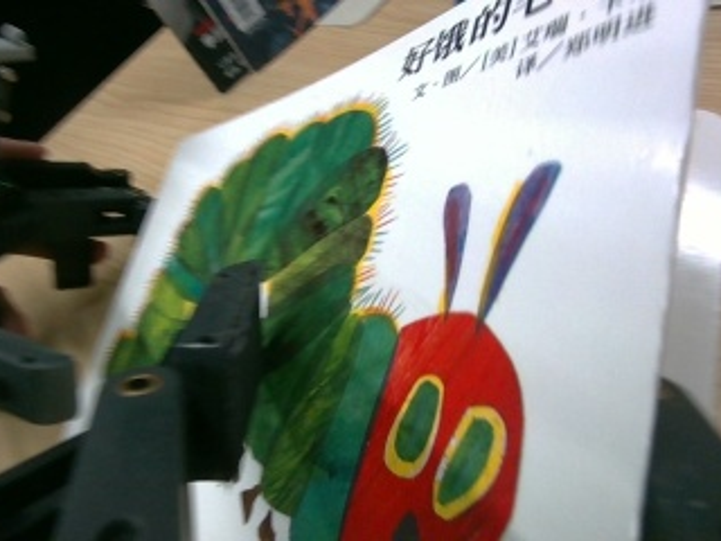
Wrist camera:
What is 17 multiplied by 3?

Fifty-one

What depth would a depth sensor at the camera report for the surface at (589,424) (cm)?

around 7.0 cm

Check the photo: how much farther is the surface at (323,222) than the book at (472,282) (cm)?

around 3.9 cm

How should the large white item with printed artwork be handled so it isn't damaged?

Grip it gently by an edge, without bending or creasing it.

Find the real distance, not the image one, between the surface at (23,438) and the book at (472,282). Measure in cm.

around 22.3 cm

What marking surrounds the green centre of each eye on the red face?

Each green centre is surrounded by a yellow ring.

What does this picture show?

A children's book with Chinese text and a green, red-headed caterpillar on its white cover lies at an angle above a wooden surface, with black gripper parts in front of it.

